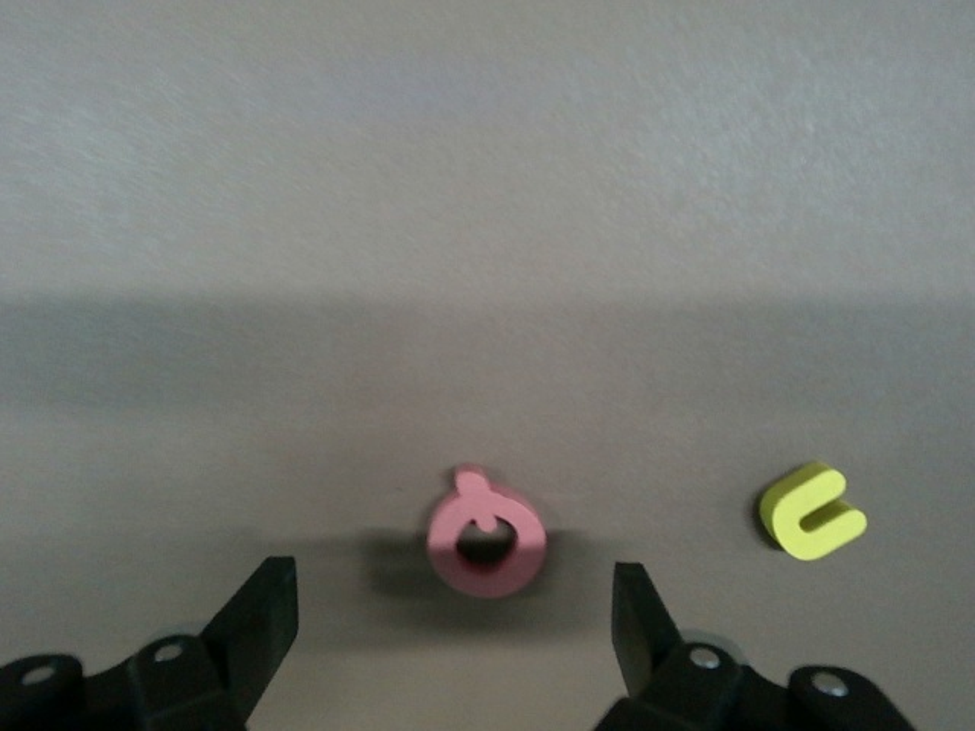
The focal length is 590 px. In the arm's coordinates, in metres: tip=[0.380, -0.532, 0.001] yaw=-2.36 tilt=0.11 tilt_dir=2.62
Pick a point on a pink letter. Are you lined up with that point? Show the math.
Pink letter: pixel (483, 536)
Where the gripper would land: (455, 589)
Offset right in the image ≈ 0.008 m
Offset up in the image ≈ 0.013 m
Image right, in the arm's axes = (cos(yaw), sin(yaw)) = (cos(-2.36), sin(-2.36)) = (-0.710, -0.704)
Image up, in the arm's axes = (-sin(yaw), cos(yaw)) = (0.704, -0.710)
Move = offset right × image right + offset up × image up = 0.008 × (-0.710, -0.704) + 0.013 × (0.704, -0.710) = (0.003, -0.015) m
Target = tip + move = (0.380, -0.532) + (0.003, -0.015) = (0.383, -0.547) m
Length of the move = √(0.003² + (-0.015)²) = 0.015 m
Lined up (within 0.02 m)? 0.015 < 0.02, so yes
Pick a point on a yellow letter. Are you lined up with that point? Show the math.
Yellow letter: pixel (814, 512)
Where the gripper would land: (455, 589)
Offset right in the image ≈ 0.105 m
Offset up in the image ≈ 0.017 m
Image right, in the arm's axes = (cos(yaw), sin(yaw)) = (cos(-2.36), sin(-2.36)) = (-0.710, -0.704)
Image up, in the arm's axes = (-sin(yaw), cos(yaw)) = (0.704, -0.710)
Move = offset right × image right + offset up × image up = 0.105 × (-0.710, -0.704) + 0.017 × (0.704, -0.710) = (-0.063, -0.086) m
Target = tip + move = (0.380, -0.532) + (-0.063, -0.086) = (0.317, -0.618) m
Length of the move = √((-0.063)² + (-0.086)²) = 0.107 m
Lined up (within 0.02 m)? 0.107 ≥ 0.02, so no
